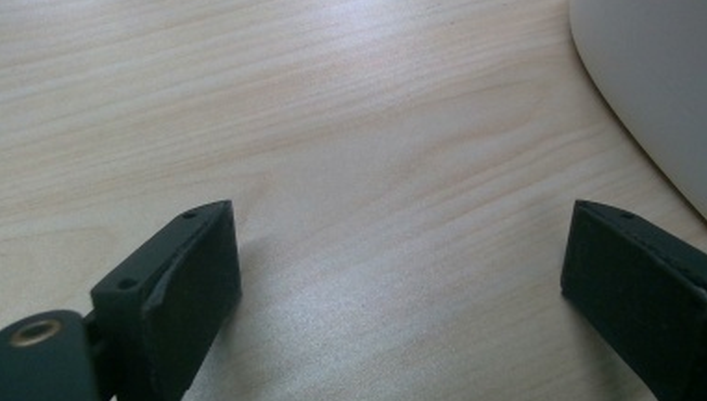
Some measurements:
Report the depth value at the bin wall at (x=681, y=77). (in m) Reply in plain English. The bin wall at (x=681, y=77) appears at a camera distance of 0.107 meters.
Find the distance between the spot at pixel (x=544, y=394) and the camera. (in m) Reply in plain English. In this image, the depth of the spot at pixel (x=544, y=394) is roughly 0.097 meters.
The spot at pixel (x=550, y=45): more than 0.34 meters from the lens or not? No.
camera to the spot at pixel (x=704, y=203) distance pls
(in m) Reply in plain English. The depth at the spot at pixel (x=704, y=203) is 0.115 meters.
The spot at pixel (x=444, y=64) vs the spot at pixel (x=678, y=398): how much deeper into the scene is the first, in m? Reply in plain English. The depth gap between the spot at pixel (x=678, y=398) and the farther spot at pixel (x=444, y=64) is 0.077 meters.
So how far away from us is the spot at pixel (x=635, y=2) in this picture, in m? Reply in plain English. The spot at pixel (x=635, y=2) lies at roughly 0.113 meters from the camera.
